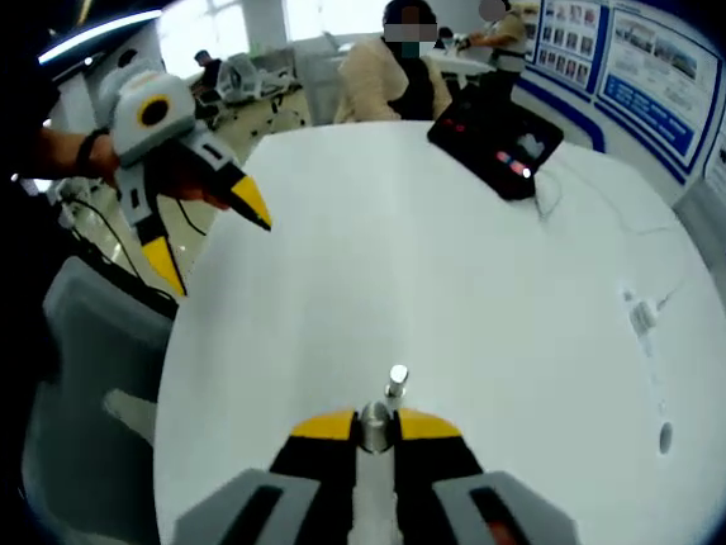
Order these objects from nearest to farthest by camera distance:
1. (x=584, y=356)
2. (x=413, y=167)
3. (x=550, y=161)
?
(x=584, y=356) → (x=413, y=167) → (x=550, y=161)

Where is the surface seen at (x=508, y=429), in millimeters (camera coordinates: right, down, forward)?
(122, 132, 172)

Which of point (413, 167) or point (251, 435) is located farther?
point (413, 167)

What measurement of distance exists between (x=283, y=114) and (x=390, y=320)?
10.345 feet

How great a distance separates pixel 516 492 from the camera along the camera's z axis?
4.0 cm

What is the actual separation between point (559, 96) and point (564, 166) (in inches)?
105.51

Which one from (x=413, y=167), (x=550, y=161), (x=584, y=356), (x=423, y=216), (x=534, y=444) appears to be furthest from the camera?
(x=550, y=161)

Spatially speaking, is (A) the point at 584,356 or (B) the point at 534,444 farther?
(A) the point at 584,356

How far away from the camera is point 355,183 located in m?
0.38

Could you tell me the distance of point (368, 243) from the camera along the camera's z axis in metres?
0.30

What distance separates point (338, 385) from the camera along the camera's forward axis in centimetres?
21.0

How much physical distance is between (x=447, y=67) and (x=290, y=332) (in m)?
1.84

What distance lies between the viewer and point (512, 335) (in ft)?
0.73

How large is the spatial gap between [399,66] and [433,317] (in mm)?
901

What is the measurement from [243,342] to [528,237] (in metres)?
0.36

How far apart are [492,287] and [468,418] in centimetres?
13.9

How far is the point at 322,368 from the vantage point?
0.724 feet

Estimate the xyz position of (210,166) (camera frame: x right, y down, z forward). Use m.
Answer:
(-0.124, -0.087, 0.179)

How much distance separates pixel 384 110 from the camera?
727 millimetres

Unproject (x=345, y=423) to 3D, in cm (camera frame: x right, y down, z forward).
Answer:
(-0.7, 5.5, 8.6)

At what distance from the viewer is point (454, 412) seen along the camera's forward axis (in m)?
0.19

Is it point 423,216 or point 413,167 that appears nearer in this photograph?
point 423,216

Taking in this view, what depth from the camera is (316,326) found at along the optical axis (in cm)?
24.6
